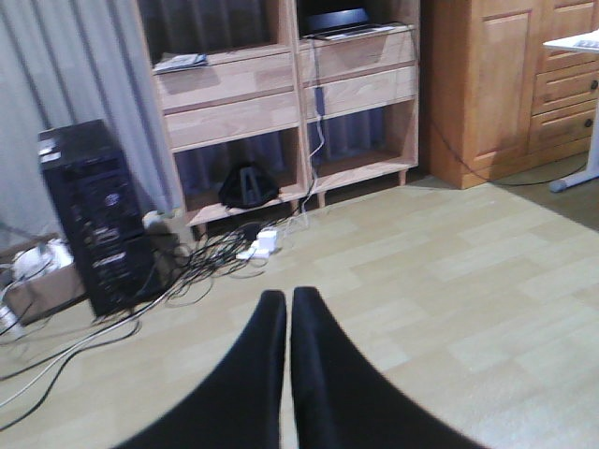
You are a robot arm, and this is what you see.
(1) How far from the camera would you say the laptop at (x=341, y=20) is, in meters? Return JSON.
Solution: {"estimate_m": 2.08}
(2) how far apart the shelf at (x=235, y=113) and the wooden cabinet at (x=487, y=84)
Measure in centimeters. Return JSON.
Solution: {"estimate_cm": 112}
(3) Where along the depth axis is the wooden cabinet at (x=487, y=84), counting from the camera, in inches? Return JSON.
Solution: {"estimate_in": 82}
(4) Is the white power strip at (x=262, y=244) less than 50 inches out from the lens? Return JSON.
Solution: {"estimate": false}
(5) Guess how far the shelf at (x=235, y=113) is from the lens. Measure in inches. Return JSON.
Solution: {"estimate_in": 75}
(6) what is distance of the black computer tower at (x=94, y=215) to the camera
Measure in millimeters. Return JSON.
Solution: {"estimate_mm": 1540}
